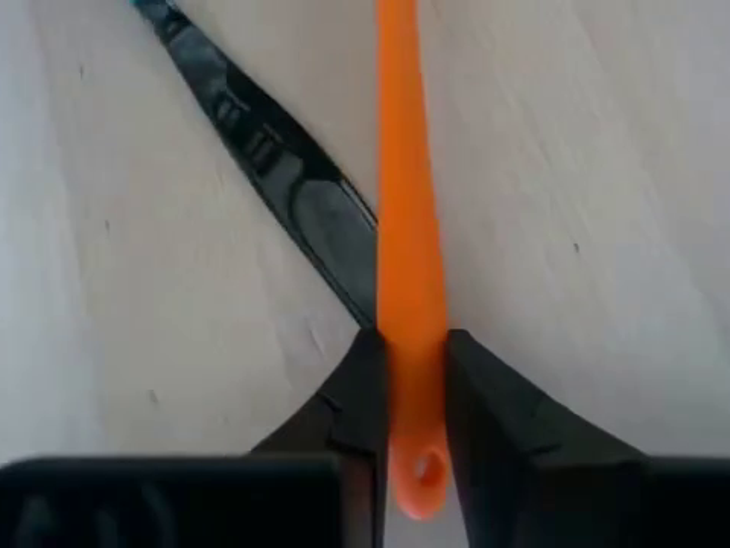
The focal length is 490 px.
What is the distance between the camera and the smooth orange spatula at x=397, y=198?
A. 9.5 cm
B. 4.9 cm
C. 2.5 cm
Answer: A
Point x=561, y=291 is how far from the camera?
A. 4.9 cm
B. 17.7 cm
C. 9.3 cm
D. 33.8 cm
Answer: C
Give the 3D distance separating point x=393, y=443 and the smooth orange spatula at x=397, y=198.
A. 4.6 cm
B. 6.7 cm
C. 9.7 cm
Answer: A
Now find how far point x=269, y=358 is from point x=666, y=87.
A. 21.2 cm
B. 14.1 cm
C. 6.2 cm
D. 9.3 cm
Answer: D
How far are point x=516, y=92 and point x=189, y=312 from each other?
A. 36.2 cm
B. 17.1 cm
C. 76.8 cm
D. 8.0 cm
Answer: D
How far away from the viewer does point x=269, y=358 sit?
A. 26.6 cm
B. 9.8 cm
C. 16.2 cm
D. 43.8 cm
Answer: B
Estimate depth: point x=666, y=87.
A. 19.6 cm
B. 9.4 cm
C. 86.0 cm
D. 41.1 cm
Answer: B
how far between point x=704, y=273 and point x=561, y=291
A. 10.6 cm
B. 2.6 cm
C. 5.2 cm
Answer: B
